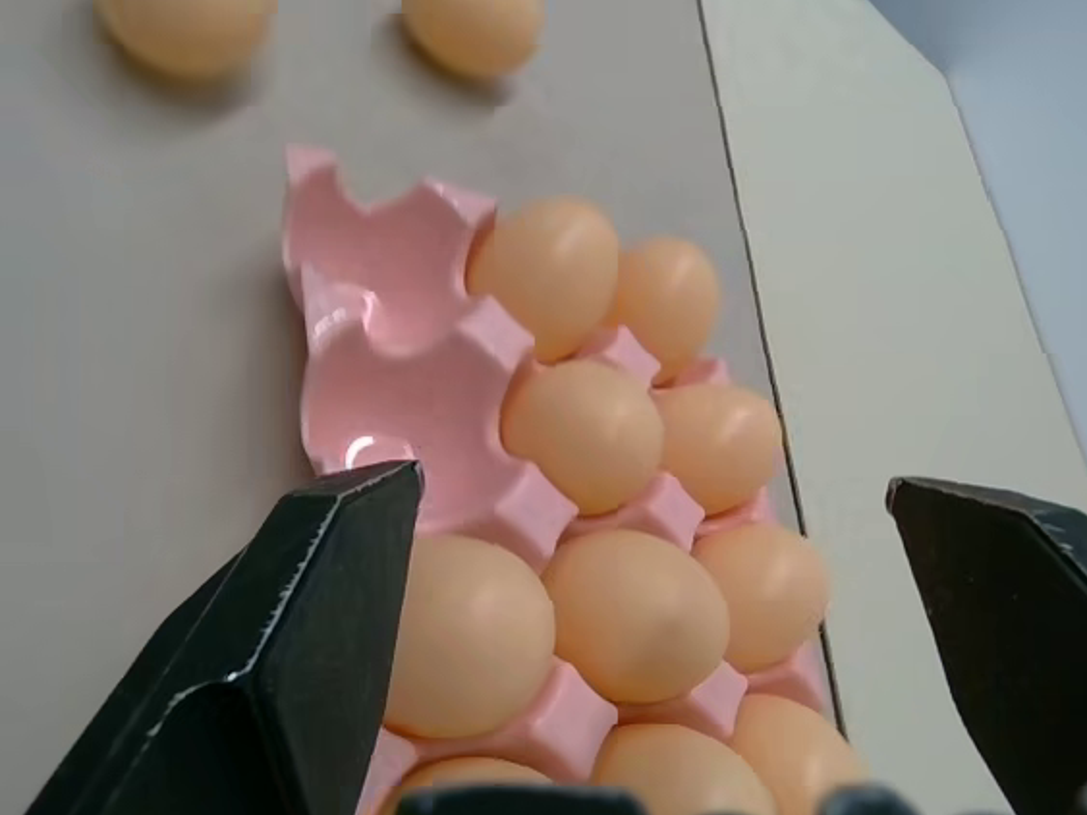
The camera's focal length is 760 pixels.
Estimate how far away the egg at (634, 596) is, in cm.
16.9
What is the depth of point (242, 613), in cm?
6.1
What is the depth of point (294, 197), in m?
0.168
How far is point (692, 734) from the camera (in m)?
0.166
